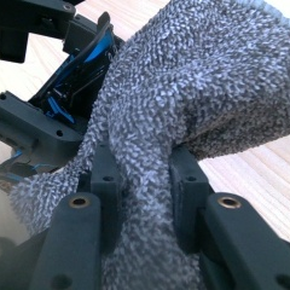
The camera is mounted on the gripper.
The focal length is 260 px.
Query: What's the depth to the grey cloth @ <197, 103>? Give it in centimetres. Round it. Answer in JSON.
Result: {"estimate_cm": 8}
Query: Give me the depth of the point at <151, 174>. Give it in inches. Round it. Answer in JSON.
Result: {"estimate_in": 3}
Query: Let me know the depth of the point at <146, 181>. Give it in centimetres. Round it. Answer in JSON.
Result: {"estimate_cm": 8}
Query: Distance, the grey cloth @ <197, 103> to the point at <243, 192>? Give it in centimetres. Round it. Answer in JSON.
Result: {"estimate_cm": 16}
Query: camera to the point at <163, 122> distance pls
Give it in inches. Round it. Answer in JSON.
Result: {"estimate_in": 3}
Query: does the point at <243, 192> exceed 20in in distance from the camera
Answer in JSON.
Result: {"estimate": false}
